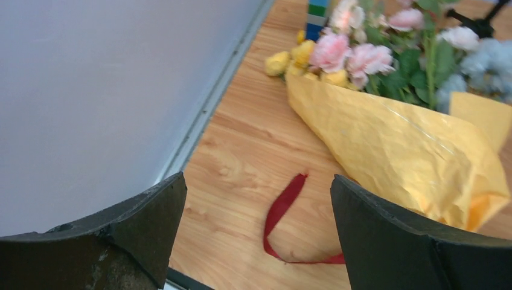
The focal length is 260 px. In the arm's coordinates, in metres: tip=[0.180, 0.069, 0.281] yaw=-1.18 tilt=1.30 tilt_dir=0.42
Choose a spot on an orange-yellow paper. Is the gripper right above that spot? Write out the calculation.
Orange-yellow paper: pixel (416, 153)
Where the gripper would land: (275, 230)
Offset right in the picture ≈ 0.170 m
Offset up in the picture ≈ 0.072 m
Picture right, in the arm's axes = (cos(yaw), sin(yaw)) = (cos(-1.18), sin(-1.18)) = (0.381, -0.925)
Picture up, in the arm's axes = (-sin(yaw), cos(yaw)) = (0.925, 0.381)
Move = offset right × picture right + offset up × picture up = 0.170 × (0.381, -0.925) + 0.072 × (0.925, 0.381) = (0.131, -0.130) m
Target = tip + move = (0.180, 0.069) + (0.131, -0.130) = (0.311, -0.061) m
Distance to move = √(0.131² + (-0.130)²) = 0.185 m
Lined up (within 0.02 m)? 0.185 ≥ 0.02, so no
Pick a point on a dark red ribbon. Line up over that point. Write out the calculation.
Dark red ribbon: pixel (283, 202)
Where the gripper would land: (275, 230)
Offset right in the picture ≈ 0.014 m
Offset up in the picture ≈ 0.041 m
Picture right, in the arm's axes = (cos(yaw), sin(yaw)) = (cos(-1.18), sin(-1.18)) = (0.381, -0.925)
Picture up, in the arm's axes = (-sin(yaw), cos(yaw)) = (0.925, 0.381)
Move = offset right × picture right + offset up × picture up = 0.014 × (0.381, -0.925) + 0.041 × (0.925, 0.381) = (0.043, 0.003) m
Target = tip + move = (0.180, 0.069) + (0.043, 0.003) = (0.223, 0.072) m
Distance to move = √(0.043² + 0.003²) = 0.043 m
Lined up before moving (within 0.02 m)? 0.043 ≥ 0.02, so no
